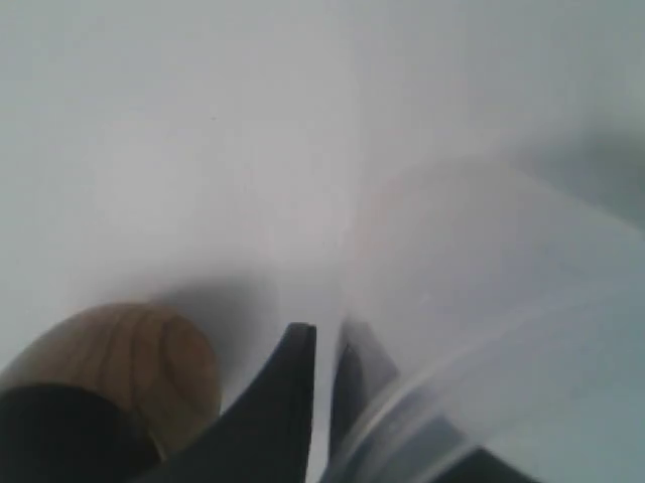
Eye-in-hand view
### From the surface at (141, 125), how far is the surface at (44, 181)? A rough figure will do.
5 centimetres

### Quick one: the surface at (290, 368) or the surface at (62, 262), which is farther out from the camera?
the surface at (62, 262)

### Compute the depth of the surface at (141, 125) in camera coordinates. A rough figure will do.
22 centimetres

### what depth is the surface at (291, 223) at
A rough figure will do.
22 centimetres

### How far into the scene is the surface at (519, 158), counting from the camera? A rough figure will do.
22 centimetres

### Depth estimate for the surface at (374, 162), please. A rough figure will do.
22 centimetres

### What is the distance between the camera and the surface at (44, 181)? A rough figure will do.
22 centimetres

